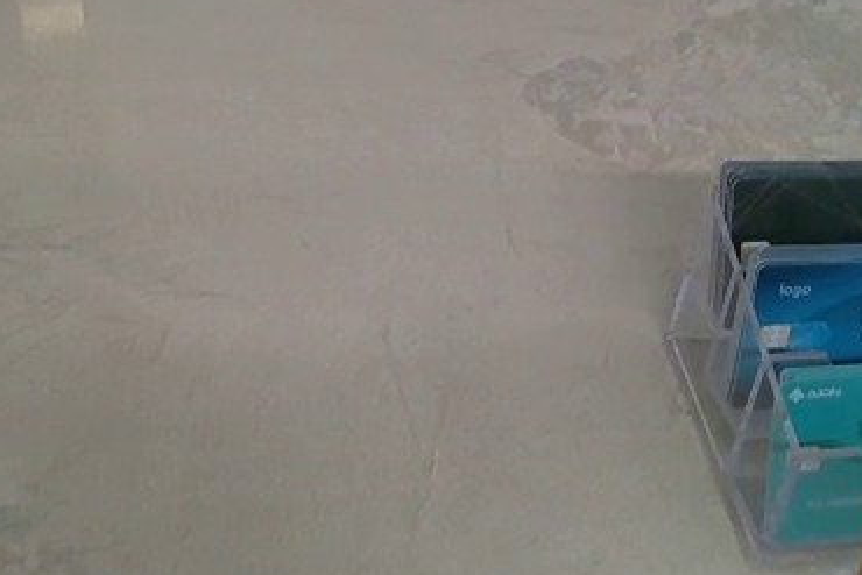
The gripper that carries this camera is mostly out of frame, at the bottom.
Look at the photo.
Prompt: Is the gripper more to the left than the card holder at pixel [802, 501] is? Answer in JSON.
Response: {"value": true}

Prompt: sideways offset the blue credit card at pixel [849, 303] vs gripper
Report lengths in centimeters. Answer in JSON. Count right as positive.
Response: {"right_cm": 15.7}

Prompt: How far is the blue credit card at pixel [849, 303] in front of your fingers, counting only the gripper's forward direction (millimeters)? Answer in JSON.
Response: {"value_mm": 203}

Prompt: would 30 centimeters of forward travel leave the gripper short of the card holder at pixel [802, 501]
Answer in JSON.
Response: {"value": false}

